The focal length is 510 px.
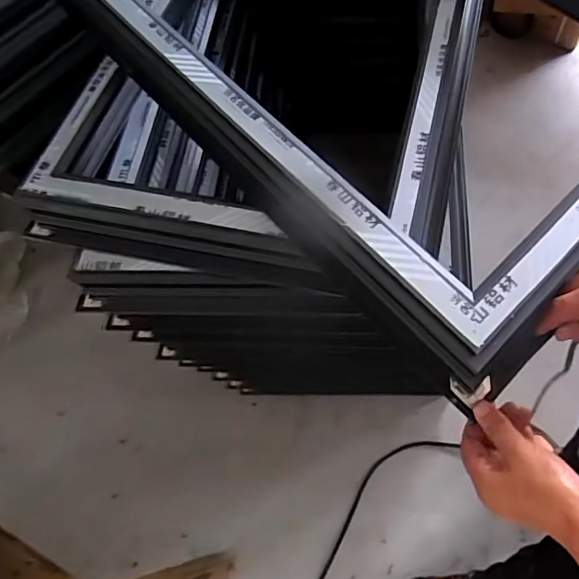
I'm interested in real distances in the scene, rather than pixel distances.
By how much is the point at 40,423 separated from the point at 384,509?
904mm

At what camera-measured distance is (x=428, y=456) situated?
4.162ft

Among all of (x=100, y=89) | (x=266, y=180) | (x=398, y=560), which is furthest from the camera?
(x=398, y=560)

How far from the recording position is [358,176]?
1797 millimetres

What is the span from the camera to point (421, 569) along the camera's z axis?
1.212 metres

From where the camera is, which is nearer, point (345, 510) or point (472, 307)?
point (472, 307)

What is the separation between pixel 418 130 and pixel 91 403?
119.5 centimetres

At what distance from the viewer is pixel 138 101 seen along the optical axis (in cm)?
75.9

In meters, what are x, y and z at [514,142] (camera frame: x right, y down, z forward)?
(0.721, -0.470, 1.471)

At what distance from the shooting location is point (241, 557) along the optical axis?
1.321m

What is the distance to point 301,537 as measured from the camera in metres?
1.319

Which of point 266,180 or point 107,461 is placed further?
point 107,461

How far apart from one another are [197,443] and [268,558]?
0.324m

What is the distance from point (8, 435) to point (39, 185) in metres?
1.106

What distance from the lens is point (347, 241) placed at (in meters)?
0.488

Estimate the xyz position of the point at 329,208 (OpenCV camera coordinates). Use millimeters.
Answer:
(41, -81, 489)

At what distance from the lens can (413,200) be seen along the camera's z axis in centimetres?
55.7

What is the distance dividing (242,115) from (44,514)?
3.805 ft

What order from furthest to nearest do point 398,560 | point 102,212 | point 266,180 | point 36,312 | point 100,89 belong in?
point 36,312, point 398,560, point 100,89, point 102,212, point 266,180

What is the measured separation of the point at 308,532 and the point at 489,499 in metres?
0.979

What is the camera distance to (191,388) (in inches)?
59.44

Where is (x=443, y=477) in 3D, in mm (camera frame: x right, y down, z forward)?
(376, 438, 1253)

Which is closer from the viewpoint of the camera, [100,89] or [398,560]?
[100,89]
